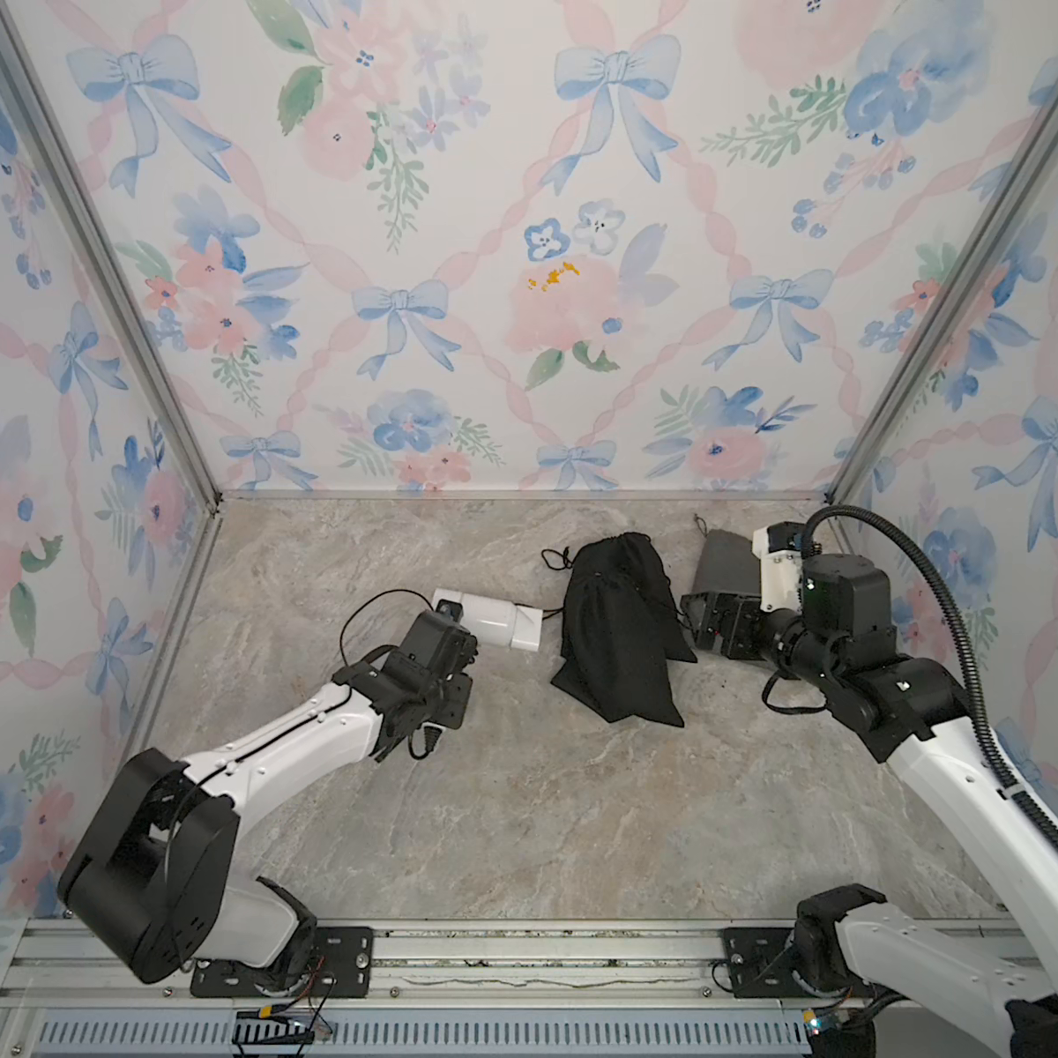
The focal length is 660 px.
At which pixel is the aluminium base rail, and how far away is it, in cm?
(361, 988), 74.2 cm
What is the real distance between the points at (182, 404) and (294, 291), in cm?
29.6
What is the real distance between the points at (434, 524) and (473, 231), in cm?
48.5
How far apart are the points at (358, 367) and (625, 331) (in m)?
0.425
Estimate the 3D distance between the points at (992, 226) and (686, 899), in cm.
94.7
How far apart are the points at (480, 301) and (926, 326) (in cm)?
66.5
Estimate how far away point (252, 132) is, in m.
0.808
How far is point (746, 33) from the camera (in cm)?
73.4
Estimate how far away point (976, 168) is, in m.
0.831
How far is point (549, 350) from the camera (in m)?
1.040
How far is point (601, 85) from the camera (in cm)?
77.4
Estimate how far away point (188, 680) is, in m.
0.985
